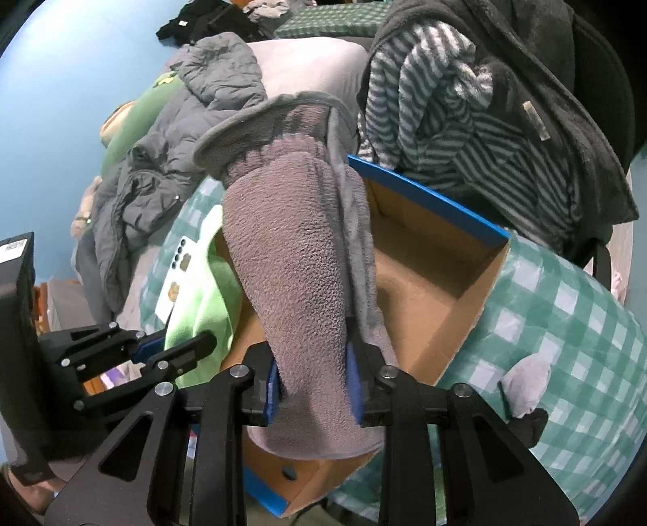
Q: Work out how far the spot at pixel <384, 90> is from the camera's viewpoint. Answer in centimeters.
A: around 29.4 centimeters
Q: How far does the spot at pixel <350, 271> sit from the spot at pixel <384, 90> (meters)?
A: around 0.332 meters
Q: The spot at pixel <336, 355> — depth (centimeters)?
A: around 8.9 centimeters
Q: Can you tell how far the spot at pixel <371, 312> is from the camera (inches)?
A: around 4.2 inches
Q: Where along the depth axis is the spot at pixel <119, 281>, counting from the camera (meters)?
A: around 0.866 meters
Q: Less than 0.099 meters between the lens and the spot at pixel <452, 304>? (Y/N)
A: N
